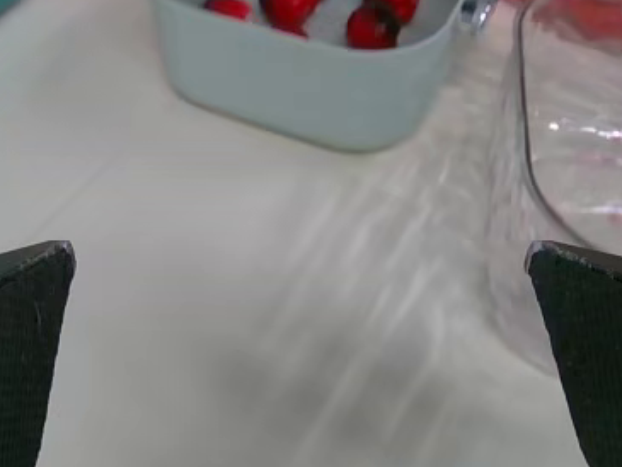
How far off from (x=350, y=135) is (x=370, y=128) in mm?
10

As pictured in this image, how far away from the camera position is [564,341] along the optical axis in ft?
0.315

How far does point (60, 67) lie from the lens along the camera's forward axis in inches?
13.99

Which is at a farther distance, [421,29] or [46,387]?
[421,29]

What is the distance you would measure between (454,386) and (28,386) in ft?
0.642

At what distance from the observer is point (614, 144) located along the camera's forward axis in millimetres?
331

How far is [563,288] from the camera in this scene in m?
0.097

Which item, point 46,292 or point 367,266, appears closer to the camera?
point 46,292

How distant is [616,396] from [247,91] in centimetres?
25.1

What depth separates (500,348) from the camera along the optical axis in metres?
0.261

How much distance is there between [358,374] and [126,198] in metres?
0.129

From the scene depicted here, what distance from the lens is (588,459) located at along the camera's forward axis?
0.090 metres

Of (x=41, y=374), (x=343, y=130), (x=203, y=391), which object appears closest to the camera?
(x=41, y=374)

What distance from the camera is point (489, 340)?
0.864 ft

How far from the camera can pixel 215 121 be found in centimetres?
33.1

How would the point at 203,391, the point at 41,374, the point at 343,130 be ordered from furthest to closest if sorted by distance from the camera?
1. the point at 343,130
2. the point at 203,391
3. the point at 41,374

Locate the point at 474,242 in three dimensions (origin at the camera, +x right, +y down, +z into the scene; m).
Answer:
(0.068, 0.004, 0.291)

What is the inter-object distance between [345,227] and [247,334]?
0.216ft

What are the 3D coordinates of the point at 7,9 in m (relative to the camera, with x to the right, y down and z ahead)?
(-0.181, -0.134, 0.381)

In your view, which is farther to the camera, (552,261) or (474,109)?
(474,109)

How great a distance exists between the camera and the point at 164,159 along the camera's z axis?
0.314 m

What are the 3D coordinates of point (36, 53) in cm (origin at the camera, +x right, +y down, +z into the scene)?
(-15.4, -10.1, 36.3)

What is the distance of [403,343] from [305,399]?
44mm
